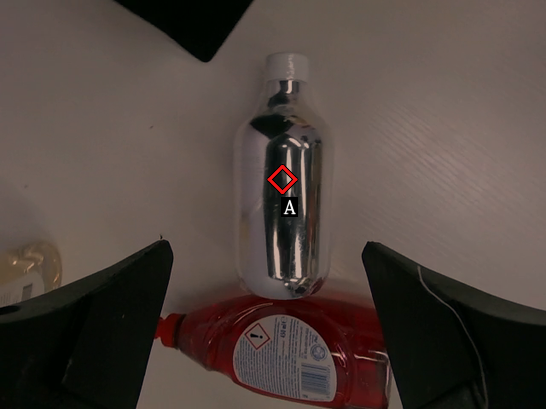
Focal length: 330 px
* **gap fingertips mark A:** 3.2 inches
